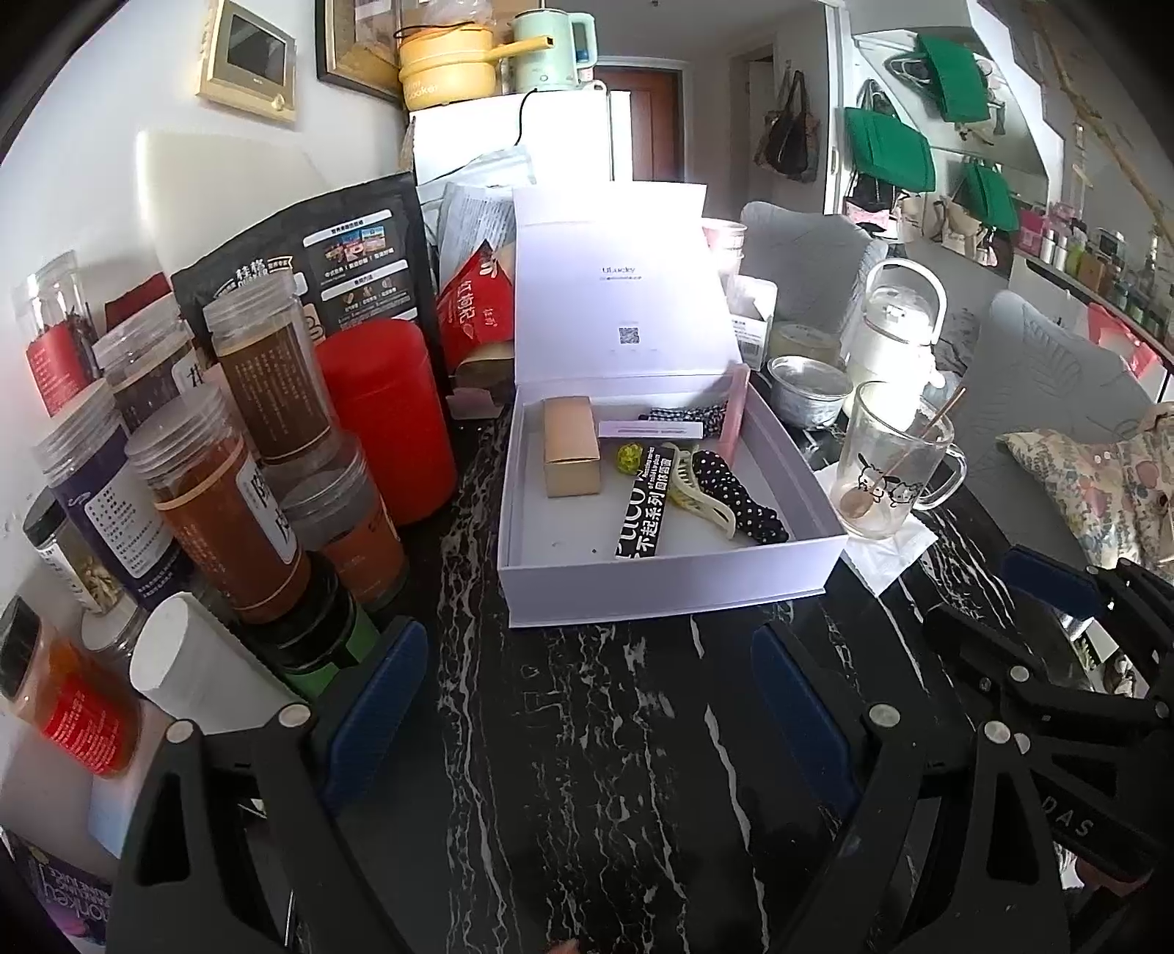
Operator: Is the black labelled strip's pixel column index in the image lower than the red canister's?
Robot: no
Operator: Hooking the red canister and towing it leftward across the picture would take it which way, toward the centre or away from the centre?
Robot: away from the centre
